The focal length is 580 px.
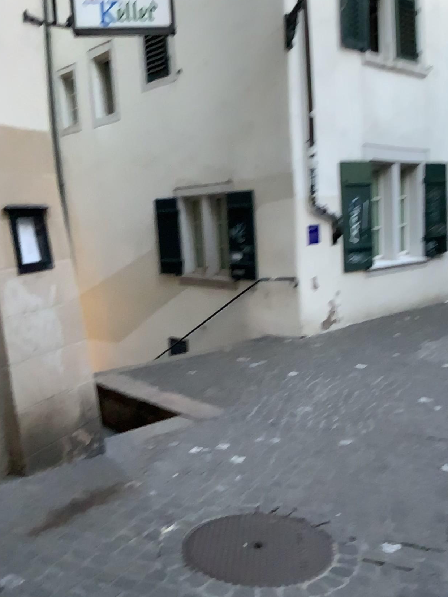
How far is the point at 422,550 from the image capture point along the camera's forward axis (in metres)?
2.70

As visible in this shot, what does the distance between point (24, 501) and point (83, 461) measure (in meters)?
0.81

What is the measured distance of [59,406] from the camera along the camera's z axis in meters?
4.00

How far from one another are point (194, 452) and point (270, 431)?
69cm

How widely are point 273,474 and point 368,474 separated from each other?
0.59 m

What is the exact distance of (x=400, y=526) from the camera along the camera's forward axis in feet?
9.65

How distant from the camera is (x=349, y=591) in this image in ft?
7.72

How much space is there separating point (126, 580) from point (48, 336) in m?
1.94

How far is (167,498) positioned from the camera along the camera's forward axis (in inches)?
130

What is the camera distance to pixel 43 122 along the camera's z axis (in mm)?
4090

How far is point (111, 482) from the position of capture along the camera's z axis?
358cm

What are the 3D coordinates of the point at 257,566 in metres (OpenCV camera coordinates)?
(0.15, 1.17, 2.54)

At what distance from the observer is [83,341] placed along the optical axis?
460 cm

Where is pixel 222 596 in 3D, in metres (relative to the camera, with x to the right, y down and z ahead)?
(-0.01, 1.18, 2.31)

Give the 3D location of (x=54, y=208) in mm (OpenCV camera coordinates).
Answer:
(-1187, -626, 4052)

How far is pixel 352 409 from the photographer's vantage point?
4.97 metres

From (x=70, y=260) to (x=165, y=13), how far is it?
6.29ft
